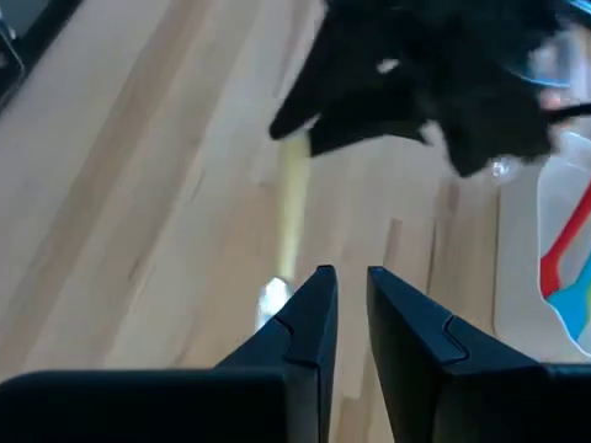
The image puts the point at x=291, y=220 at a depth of 334 millimetres.
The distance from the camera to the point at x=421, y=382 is 66 millimetres.
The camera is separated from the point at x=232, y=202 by 327 millimetres.
